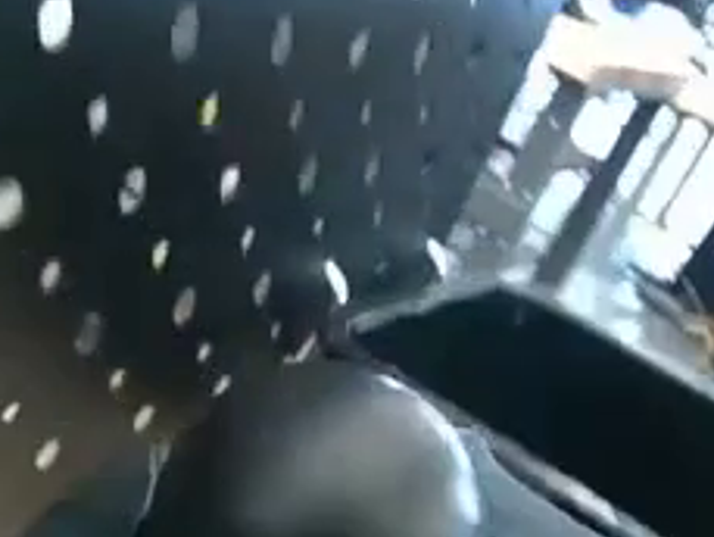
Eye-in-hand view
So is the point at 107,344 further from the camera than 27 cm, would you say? no
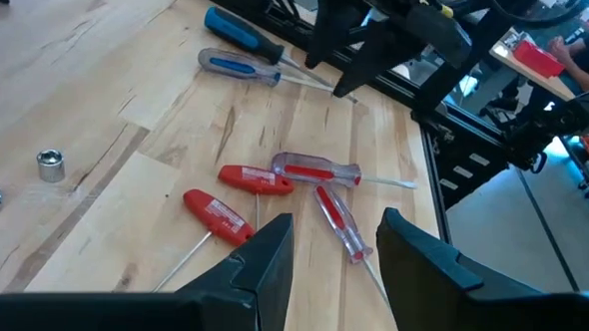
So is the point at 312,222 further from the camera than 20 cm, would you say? yes
